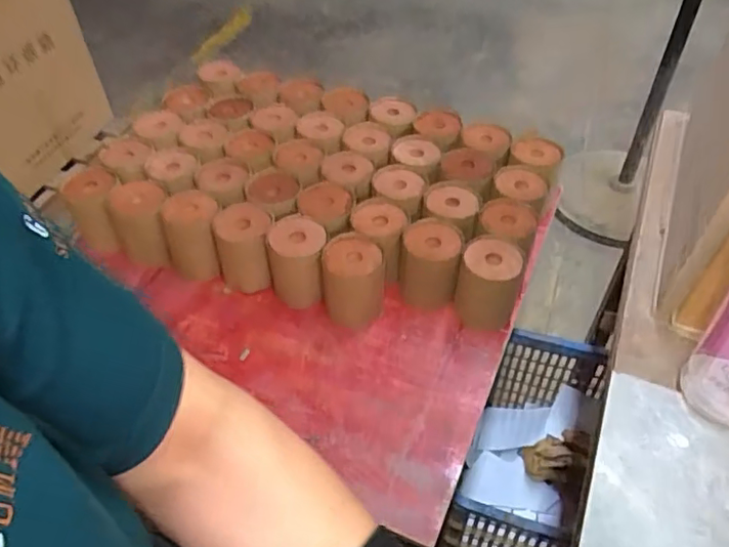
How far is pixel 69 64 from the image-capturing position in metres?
1.538

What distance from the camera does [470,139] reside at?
992 millimetres

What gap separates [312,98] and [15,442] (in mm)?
936

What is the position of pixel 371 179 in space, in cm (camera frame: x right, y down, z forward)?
(1.0, -14.3, 90.8)

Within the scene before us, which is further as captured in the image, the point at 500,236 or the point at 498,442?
the point at 498,442

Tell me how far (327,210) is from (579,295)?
3.300 ft

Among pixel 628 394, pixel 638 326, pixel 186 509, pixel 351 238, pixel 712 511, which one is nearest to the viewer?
pixel 186 509

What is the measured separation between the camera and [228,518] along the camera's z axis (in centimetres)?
29.7

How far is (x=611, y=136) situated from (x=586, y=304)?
0.640m

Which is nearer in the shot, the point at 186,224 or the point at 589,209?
the point at 186,224

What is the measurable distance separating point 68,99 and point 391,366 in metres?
1.274

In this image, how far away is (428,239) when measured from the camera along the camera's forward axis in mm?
825

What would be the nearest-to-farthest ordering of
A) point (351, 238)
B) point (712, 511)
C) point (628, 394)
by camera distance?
point (712, 511)
point (628, 394)
point (351, 238)

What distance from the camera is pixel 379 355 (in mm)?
814

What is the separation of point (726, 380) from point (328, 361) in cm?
50.5

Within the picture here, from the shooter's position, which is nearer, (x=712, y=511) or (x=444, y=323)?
(x=712, y=511)

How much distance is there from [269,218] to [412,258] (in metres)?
0.212

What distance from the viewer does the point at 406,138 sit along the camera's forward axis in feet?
3.213

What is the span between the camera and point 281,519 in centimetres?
30.1

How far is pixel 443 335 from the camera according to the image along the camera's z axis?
0.846 meters

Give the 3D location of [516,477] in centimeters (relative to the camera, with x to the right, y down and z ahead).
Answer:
(28.6, 38.4, 111.1)

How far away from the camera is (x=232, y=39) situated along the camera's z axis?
2.326 m

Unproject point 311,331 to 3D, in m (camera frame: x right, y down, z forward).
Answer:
(-0.077, 0.084, 0.865)
